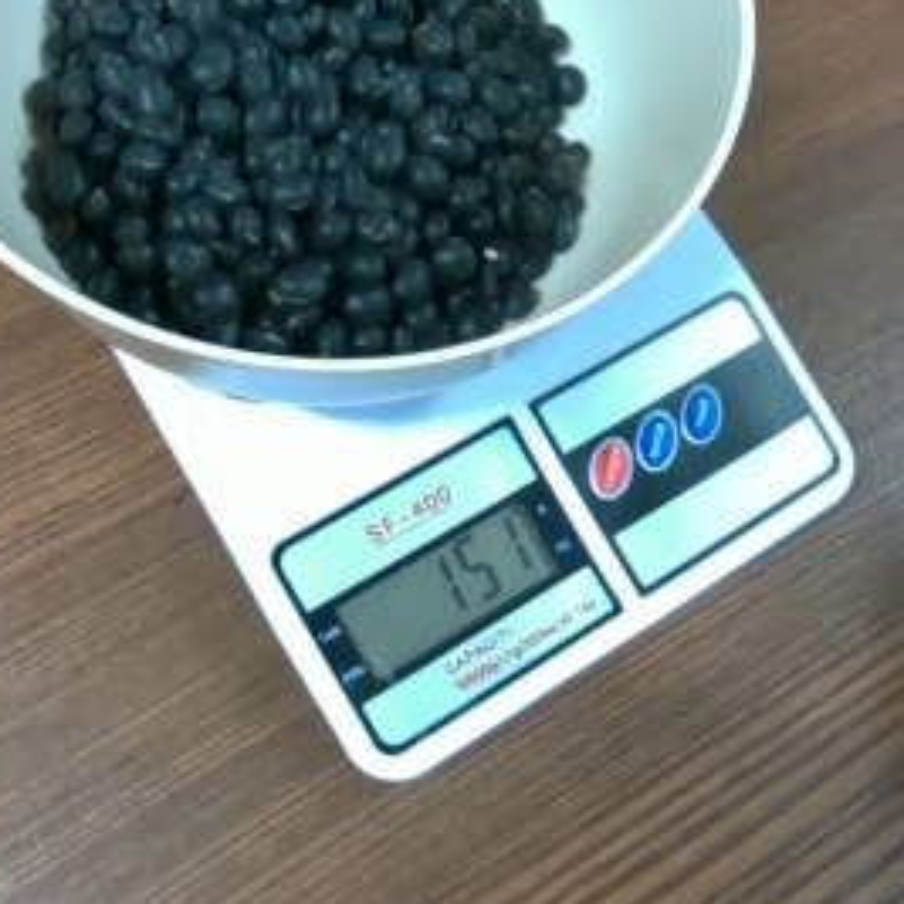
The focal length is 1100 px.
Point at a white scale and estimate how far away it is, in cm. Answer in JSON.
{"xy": [472, 529], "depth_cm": 26.5}
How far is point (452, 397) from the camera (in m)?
0.269
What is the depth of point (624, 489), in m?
0.275
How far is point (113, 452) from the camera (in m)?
0.276
